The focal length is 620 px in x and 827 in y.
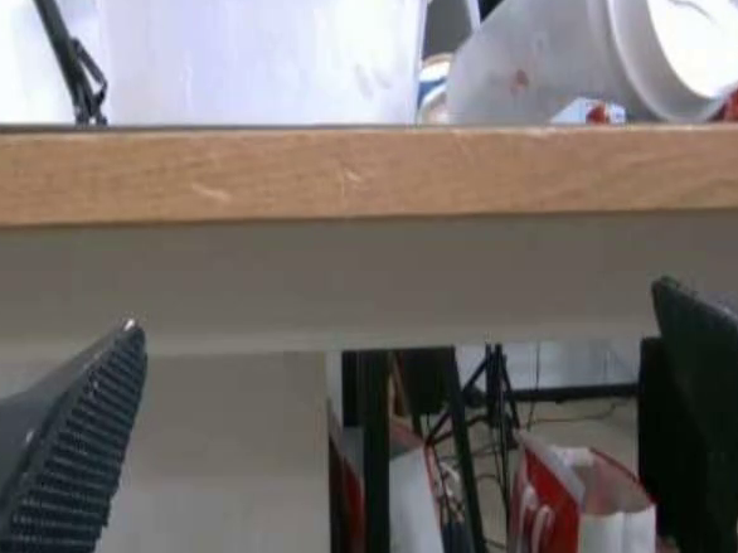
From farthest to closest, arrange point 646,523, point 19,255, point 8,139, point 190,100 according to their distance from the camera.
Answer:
1. point 646,523
2. point 190,100
3. point 19,255
4. point 8,139

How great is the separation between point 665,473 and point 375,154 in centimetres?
144.1

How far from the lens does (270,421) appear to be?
84.3 cm

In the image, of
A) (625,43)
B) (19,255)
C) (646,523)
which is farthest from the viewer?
(646,523)

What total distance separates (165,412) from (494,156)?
2.390 ft

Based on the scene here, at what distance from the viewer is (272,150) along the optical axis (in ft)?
0.593

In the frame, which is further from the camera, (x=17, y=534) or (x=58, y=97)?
(x=58, y=97)

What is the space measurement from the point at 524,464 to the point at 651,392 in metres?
0.381

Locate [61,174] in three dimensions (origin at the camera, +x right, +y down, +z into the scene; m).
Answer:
(-0.089, -0.022, 0.173)

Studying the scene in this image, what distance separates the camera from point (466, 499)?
1.029m

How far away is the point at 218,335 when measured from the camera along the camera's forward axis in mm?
270

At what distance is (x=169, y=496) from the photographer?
2.728 feet

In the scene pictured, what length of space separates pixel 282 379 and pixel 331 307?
0.584 m

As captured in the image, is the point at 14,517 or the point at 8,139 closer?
the point at 14,517

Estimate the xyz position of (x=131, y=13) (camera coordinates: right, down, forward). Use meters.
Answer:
(-0.119, -0.099, 0.301)

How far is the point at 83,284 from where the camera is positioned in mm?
259

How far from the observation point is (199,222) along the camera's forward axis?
0.601ft

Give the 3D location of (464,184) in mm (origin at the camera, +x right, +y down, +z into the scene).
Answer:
(29, -21, 187)

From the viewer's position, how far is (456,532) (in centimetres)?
146.4

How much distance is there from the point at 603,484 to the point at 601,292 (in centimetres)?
109.2

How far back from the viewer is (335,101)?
12.13 inches

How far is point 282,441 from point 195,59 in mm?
609

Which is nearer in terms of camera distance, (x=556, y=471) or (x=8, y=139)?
(x=8, y=139)
